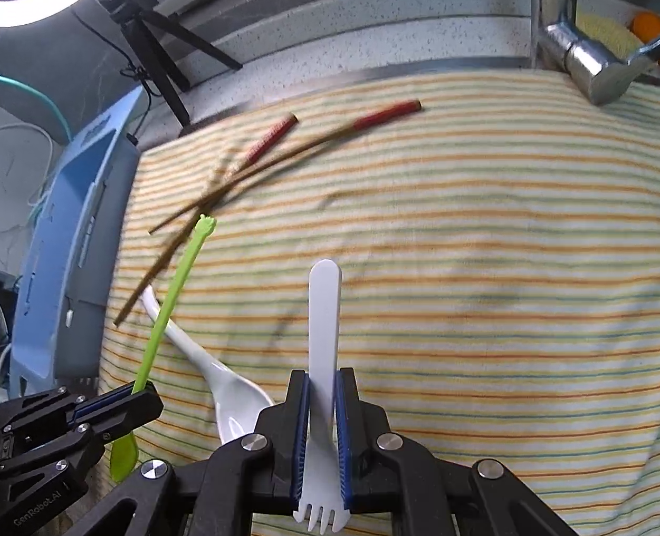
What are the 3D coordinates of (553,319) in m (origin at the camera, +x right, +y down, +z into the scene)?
(0.103, 0.021, 0.123)

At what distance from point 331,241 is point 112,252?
227 millimetres

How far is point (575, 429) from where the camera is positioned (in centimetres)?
10.1

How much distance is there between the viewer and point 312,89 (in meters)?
0.285

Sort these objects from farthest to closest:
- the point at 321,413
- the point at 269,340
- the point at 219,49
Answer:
the point at 219,49
the point at 269,340
the point at 321,413

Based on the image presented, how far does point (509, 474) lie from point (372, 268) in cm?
12.2

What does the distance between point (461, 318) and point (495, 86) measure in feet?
0.523

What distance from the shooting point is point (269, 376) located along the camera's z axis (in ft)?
0.556

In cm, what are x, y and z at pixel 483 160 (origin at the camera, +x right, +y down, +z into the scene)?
(8.6, -6.2, 16.3)

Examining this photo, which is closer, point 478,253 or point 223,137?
point 478,253

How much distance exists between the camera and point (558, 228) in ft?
0.444

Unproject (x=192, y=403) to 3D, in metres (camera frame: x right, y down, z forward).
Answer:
(-0.088, 0.085, 0.182)

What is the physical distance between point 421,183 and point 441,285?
60 millimetres

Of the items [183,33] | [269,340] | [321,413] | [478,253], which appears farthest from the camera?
[183,33]

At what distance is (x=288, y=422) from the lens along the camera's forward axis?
8.5 centimetres

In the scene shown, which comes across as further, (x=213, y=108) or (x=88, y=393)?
(x=213, y=108)

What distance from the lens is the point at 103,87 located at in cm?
37.4

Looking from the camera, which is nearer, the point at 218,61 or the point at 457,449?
the point at 457,449

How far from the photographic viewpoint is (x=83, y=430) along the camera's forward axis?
112 millimetres

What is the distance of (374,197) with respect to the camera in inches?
7.12

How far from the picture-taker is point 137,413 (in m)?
0.142

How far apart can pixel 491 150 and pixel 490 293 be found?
85 millimetres

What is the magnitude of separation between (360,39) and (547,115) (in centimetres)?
23.7
